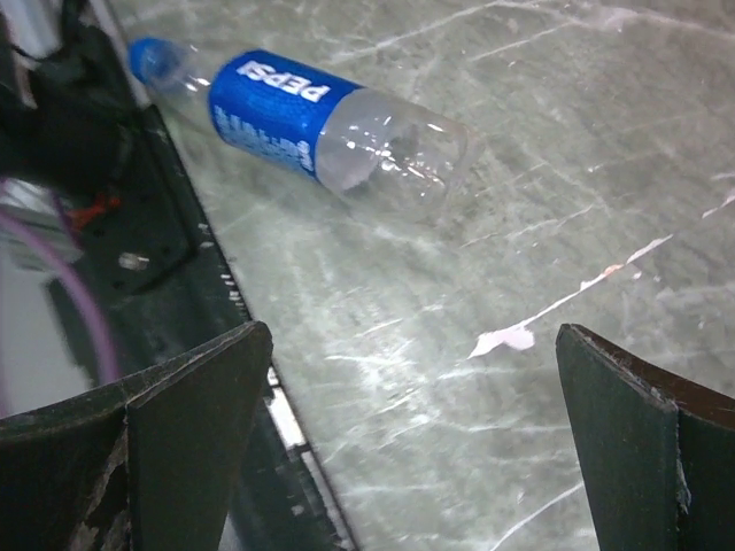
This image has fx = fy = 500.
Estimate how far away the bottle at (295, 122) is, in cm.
25.0
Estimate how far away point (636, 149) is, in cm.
25.1
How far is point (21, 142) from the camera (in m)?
0.253
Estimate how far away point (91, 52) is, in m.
0.347
